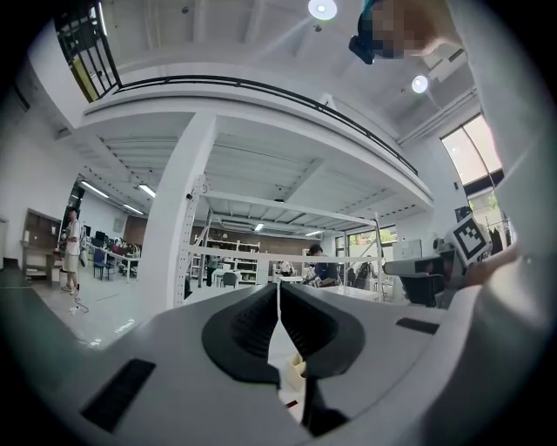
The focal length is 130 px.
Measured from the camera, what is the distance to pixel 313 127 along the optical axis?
4.303ft

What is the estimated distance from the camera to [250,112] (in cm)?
109.6

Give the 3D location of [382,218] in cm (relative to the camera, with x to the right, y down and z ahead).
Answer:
(395.5, -9.2, 415.0)

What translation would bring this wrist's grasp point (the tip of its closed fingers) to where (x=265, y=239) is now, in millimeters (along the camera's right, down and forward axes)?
(-545, 810, 5678)

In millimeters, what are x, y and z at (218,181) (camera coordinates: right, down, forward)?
(-1264, -851, 2656)

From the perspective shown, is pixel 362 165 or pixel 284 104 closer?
pixel 284 104

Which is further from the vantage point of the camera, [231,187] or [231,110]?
[231,187]

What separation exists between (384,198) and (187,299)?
3.840 m

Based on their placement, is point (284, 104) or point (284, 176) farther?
point (284, 176)

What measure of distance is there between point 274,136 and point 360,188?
7.655ft

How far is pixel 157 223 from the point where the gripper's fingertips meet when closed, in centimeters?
95.8

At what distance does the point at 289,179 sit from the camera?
253.3 centimetres

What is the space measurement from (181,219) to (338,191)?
296.8 cm

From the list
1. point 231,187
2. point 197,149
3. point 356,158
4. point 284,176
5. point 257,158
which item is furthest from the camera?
point 231,187

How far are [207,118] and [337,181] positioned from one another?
239.2 centimetres

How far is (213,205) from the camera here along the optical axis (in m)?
1.169

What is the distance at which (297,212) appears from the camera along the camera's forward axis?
50.05 inches

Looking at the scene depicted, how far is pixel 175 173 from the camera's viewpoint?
2.525 ft

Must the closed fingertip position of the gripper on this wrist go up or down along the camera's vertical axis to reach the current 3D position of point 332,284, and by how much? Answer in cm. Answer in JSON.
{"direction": "down", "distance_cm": 102.6}

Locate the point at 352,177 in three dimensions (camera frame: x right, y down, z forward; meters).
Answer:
(1.438, -0.834, 2.251)

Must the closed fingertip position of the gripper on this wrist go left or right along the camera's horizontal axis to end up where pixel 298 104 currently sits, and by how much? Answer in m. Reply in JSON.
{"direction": "right", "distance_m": 0.236}

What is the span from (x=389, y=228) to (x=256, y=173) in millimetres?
5066

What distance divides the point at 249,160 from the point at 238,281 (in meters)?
3.821

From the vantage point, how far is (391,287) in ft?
10.468

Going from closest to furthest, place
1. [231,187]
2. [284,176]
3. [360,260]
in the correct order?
[360,260], [284,176], [231,187]

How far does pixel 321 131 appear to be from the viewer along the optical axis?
1.338 m

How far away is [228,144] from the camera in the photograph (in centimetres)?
168.5
